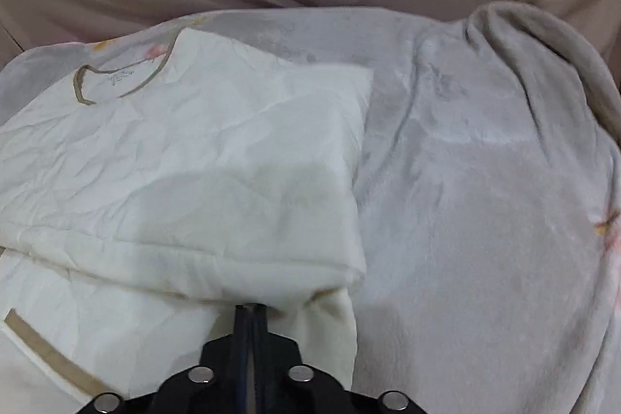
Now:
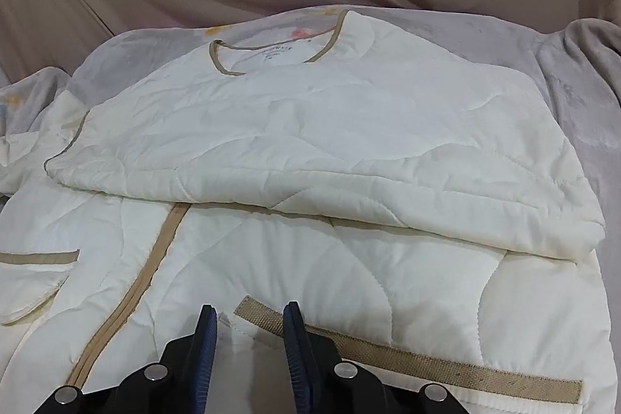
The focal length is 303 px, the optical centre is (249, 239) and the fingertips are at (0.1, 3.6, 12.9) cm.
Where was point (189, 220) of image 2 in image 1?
[1, 258]
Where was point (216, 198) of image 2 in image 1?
[10, 245]
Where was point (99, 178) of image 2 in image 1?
out of view
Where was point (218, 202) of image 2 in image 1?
[13, 248]
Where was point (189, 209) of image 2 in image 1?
[3, 251]
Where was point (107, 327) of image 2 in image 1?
out of view
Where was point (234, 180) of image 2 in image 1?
[16, 232]
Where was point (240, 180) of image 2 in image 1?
[18, 233]
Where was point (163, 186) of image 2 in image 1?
out of view
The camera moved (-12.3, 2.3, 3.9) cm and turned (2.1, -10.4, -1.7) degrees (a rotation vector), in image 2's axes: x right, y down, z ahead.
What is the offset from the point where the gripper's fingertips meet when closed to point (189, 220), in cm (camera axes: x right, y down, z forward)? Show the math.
Same point in image 1: (1, 258)
Lens distortion: too large to triangulate
Depth by eye ≈ 17.1 cm
Right of the camera = (x − centre x) × depth / focal length = (189 − 249) × 17.1 / 303 = -3.4 cm
Down from the camera = (y − centre y) × depth / focal length = (220 − 239) × 17.1 / 303 = -1.1 cm
From the fingertips = (right, down, depth) − fingertips = (-3.4, -1.1, 17.1) − (0.1, 3.6, 12.9) = (-3.5, -4.7, 4.2) cm
Would closing now pinch that exact spot? no
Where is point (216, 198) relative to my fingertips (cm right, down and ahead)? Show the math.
Same point in image 1: (10, 245)
Lens distortion: too large to triangulate
Depth by eye ≈ 16.2 cm
Right of the camera = (x − centre x) × depth / focal length = (216 − 249) × 16.2 / 303 = -1.8 cm
Down from the camera = (y − centre y) × depth / focal length = (198 − 239) × 16.2 / 303 = -2.2 cm
From the fingertips = (right, down, depth) − fingertips = (-1.8, -2.2, 16.2) − (0.1, 3.6, 12.9) = (-1.9, -5.8, 3.3) cm
Would closing now pinch that exact spot? no
